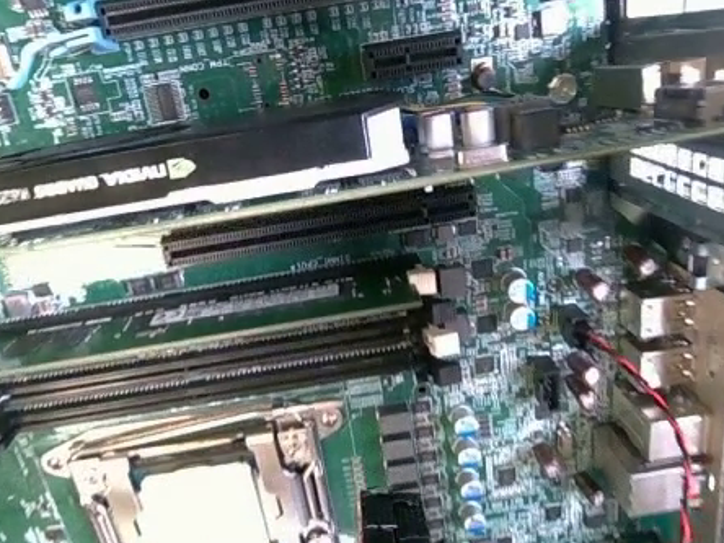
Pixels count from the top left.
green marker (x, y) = No green marker in view
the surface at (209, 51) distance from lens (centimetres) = 17
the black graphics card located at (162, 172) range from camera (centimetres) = 11
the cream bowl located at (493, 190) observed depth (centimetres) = Not in this picture
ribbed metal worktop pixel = Not in view
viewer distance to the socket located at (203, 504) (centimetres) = 21
